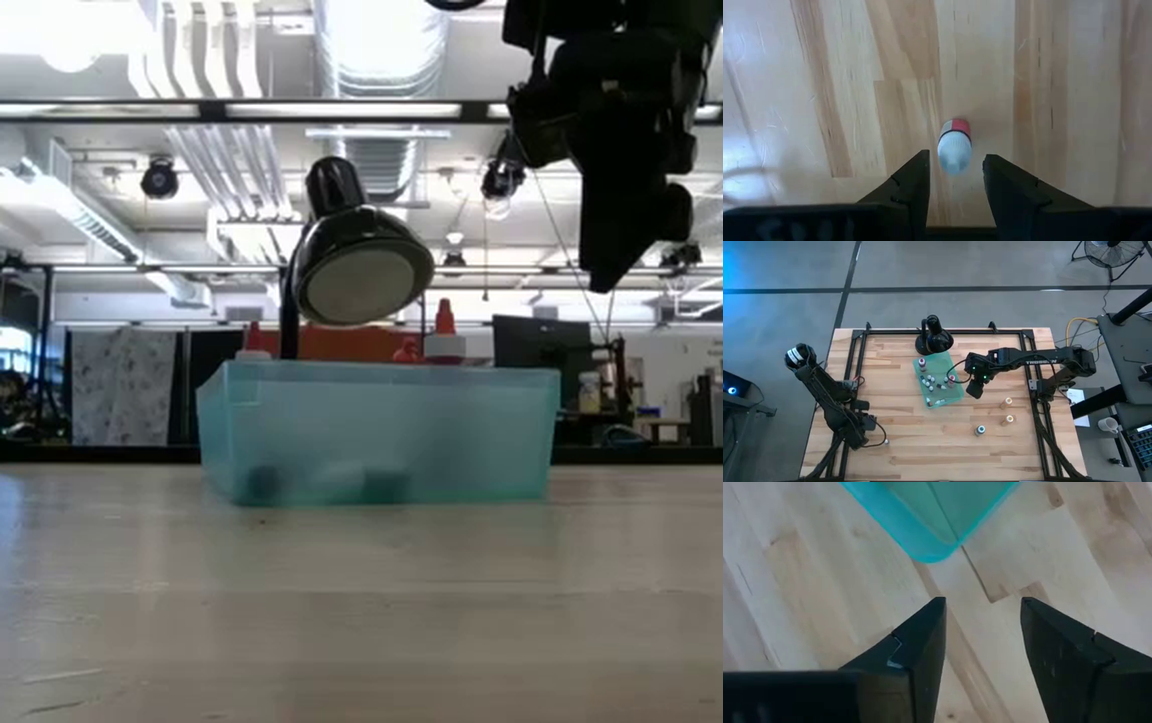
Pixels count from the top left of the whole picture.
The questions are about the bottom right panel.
What's the approach distance from the fingertips to the teal tray at <938, 547>? (in inches)
Answer:
~5.2 in
Which side would I find the teal tray at <938, 547> on relative to my fingers, left or right?
Answer:
left
